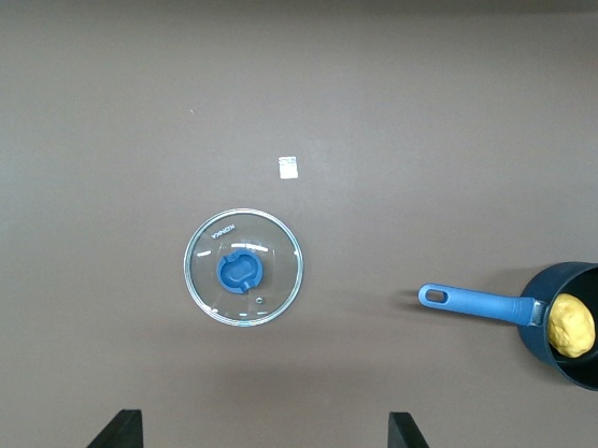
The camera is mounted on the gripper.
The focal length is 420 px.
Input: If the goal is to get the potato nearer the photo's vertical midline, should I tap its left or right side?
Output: right
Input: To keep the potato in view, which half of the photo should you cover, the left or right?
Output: left
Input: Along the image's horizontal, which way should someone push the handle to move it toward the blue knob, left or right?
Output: left
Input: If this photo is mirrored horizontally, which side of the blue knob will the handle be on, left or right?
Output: left
